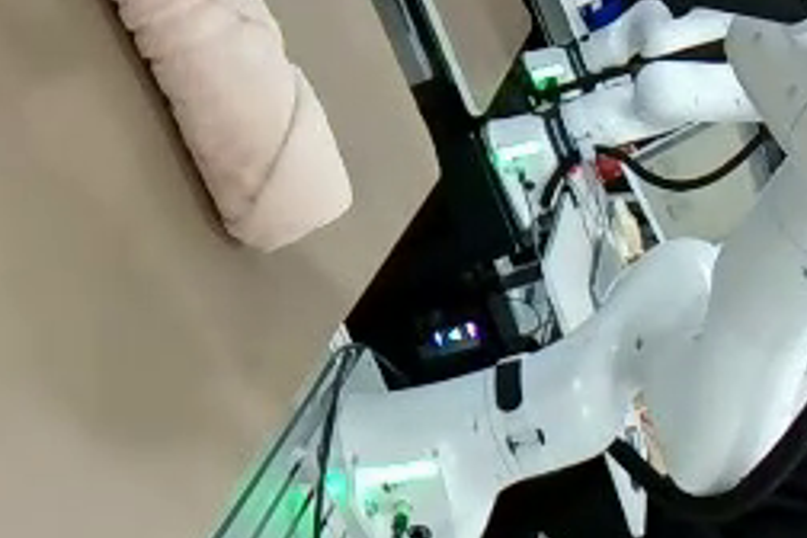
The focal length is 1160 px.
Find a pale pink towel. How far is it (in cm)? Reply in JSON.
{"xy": [222, 62], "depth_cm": 62.5}
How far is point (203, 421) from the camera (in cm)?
58.4
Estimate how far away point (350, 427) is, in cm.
108.9
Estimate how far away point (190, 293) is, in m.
0.613
